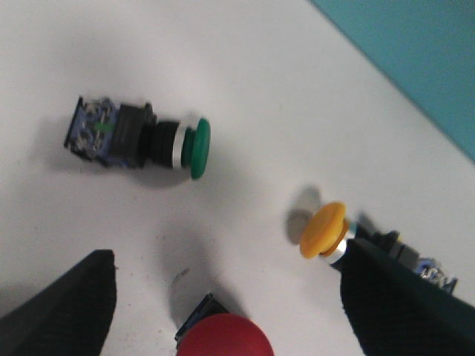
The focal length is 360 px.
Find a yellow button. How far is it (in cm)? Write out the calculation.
Position in the image: (322, 233)
Opposite edges: (305, 257), (342, 203)
Apparent size = √((342 - 305)² + (257 - 203)²) = 65 px
True size ≈ 3.6 cm
Distance = focal length · true size / apparent size = 360 · 3.6 / 65 = 19.9 cm
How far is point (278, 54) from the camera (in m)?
0.264
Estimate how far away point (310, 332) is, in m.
0.214
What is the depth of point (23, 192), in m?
0.225
